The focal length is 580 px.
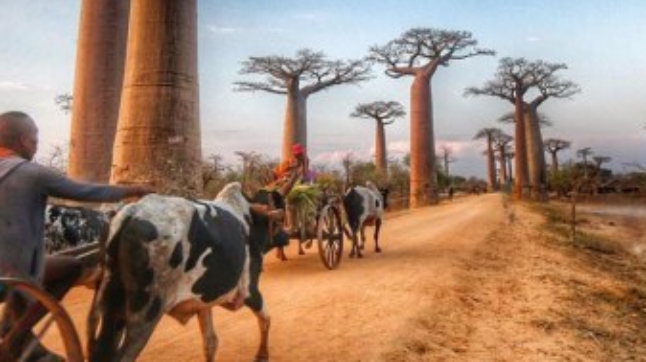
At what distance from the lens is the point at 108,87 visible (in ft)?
34.7

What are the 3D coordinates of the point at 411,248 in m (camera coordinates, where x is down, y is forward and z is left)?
(1.12, 10.01, -1.50)

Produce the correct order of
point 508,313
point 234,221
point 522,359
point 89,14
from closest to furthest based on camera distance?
point 234,221 < point 522,359 < point 508,313 < point 89,14

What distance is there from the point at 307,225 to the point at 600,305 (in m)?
3.62

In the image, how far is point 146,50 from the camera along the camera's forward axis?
6.79 meters

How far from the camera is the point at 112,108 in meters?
10.5

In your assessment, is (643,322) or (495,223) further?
(495,223)

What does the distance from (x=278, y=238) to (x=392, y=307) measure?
1384 mm

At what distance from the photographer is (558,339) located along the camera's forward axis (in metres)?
4.86

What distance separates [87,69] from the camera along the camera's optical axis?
1060 centimetres

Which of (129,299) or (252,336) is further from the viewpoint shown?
(252,336)

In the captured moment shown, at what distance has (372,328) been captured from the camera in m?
4.90

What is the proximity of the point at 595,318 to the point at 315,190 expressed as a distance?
12.3ft

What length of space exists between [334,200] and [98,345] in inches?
230

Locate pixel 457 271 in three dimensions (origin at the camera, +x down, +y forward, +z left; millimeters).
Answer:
(1133, 7523, -1710)

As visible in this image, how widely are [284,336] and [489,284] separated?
3262mm

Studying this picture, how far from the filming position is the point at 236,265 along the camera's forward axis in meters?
3.48

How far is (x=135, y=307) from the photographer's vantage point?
286 centimetres

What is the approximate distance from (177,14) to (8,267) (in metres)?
5.05

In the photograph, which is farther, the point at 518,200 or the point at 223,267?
the point at 518,200

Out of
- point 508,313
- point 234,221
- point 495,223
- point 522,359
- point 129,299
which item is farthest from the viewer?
point 495,223

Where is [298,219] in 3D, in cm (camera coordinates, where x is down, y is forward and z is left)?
(49, 777, 33)

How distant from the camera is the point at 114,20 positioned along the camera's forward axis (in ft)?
35.4
